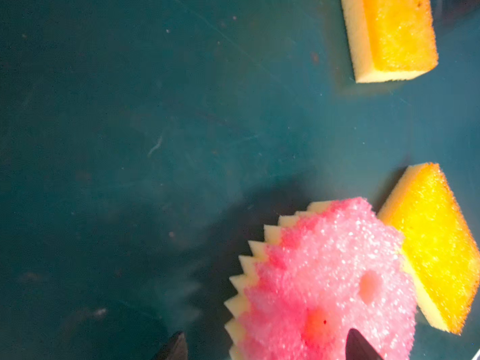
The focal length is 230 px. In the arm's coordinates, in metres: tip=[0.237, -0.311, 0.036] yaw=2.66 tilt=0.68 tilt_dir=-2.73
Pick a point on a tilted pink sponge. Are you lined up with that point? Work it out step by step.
Tilted pink sponge: at (325, 291)
Going straight down, the gripper lands at: (263, 339)
Error right in the picture ≈ 0.024 m
Error up in the picture ≈ 0.018 m
Picture right, in the arm's axes = (cos(yaw), sin(yaw)) = (cos(2.66), sin(2.66)) = (-0.886, 0.463)
Picture up, in the arm's axes = (-sin(yaw), cos(yaw)) = (-0.463, -0.886)
Move = error right × picture right + error up × picture up = 0.024 × (-0.886, 0.463) + 0.018 × (-0.463, -0.886) = (-0.030, -0.005) m
Target = tip + move = (0.237, -0.311) + (-0.030, -0.005) = (0.207, -0.316) m
Distance to move = √((-0.030)² + (-0.005)²) = 0.030 m
Lined up (within 0.02 m)? 0.030 ≥ 0.02, so no
